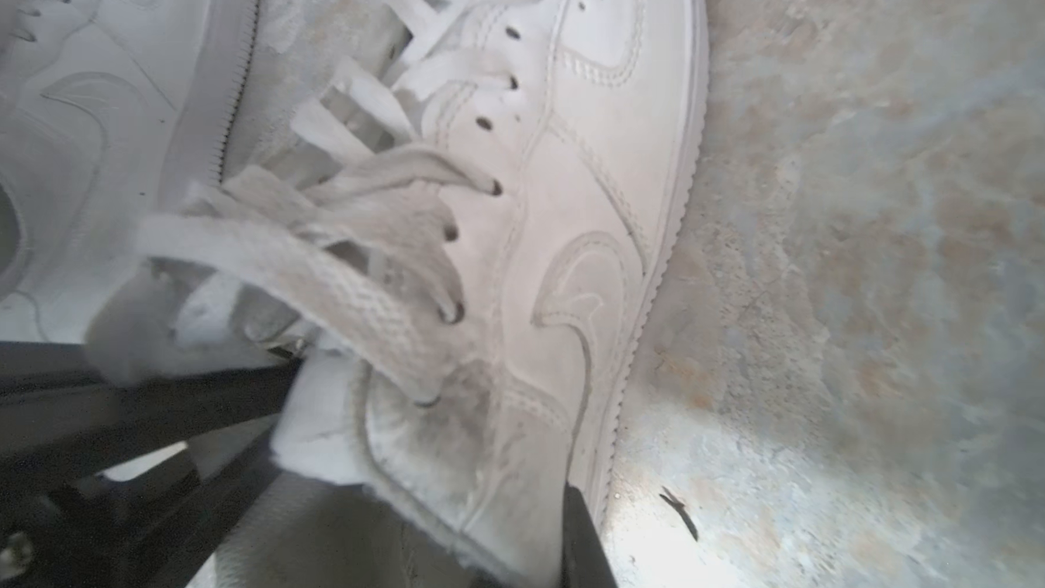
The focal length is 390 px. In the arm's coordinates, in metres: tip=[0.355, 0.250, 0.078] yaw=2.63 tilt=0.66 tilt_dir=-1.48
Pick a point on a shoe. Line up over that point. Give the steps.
Shoe: at (127, 48)
Going straight down, the gripper lands at: (608, 433)
Gap right in the image ≈ -0.253 m
Gap up in the image ≈ 0.178 m
Image right, in the arm's axes = (cos(yaw), sin(yaw)) = (cos(2.63), sin(2.63)) = (-0.872, 0.490)
Image up, in the arm's axes = (-sin(yaw), cos(yaw)) = (-0.490, -0.872)
Move = gap right × image right + gap up × image up = -0.253 × (-0.872, 0.490) + 0.178 × (-0.490, -0.872) = (0.133, -0.279) m
Target = tip + move = (0.355, 0.250) + (0.133, -0.279) = (0.488, -0.029) m
Length of the move = √(0.133² + (-0.279)²) = 0.309 m
Already lined up (within 0.02 m)? 0.309 ≥ 0.02, so no
